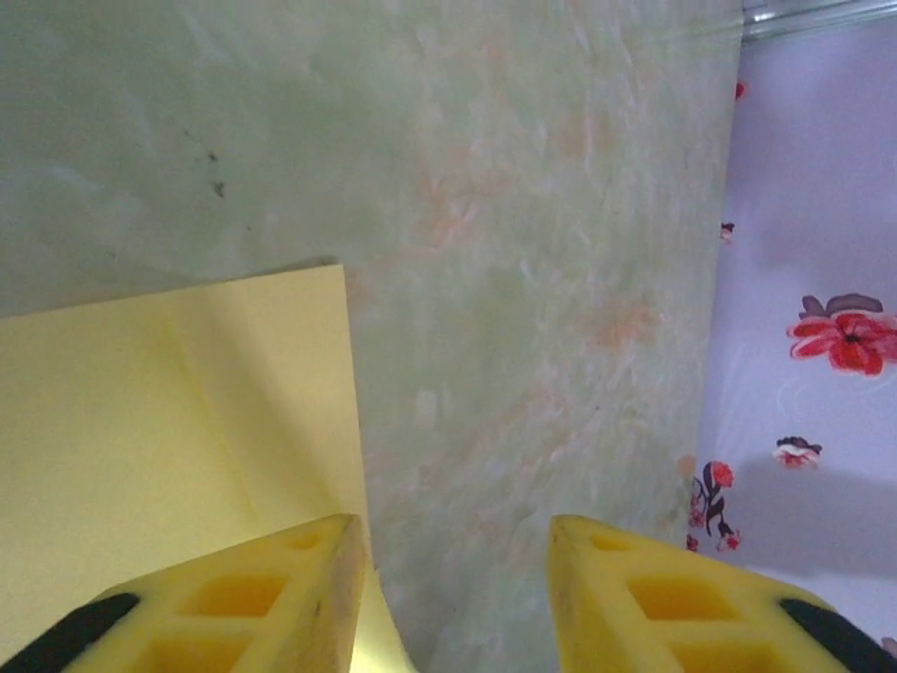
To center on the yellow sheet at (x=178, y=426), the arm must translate left.
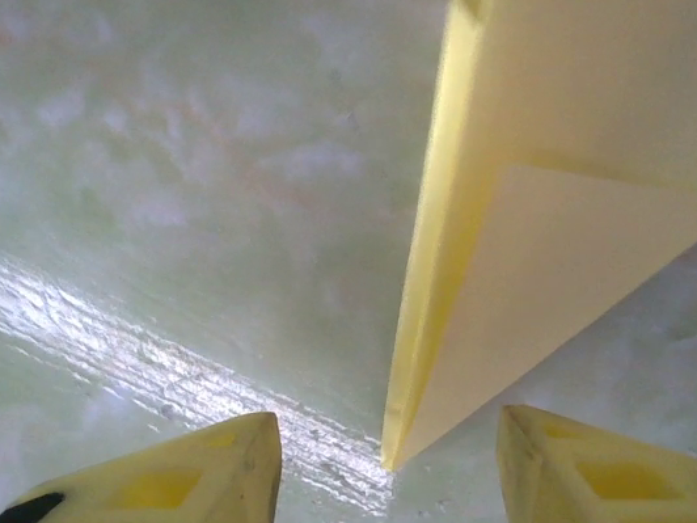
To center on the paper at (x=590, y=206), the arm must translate right.
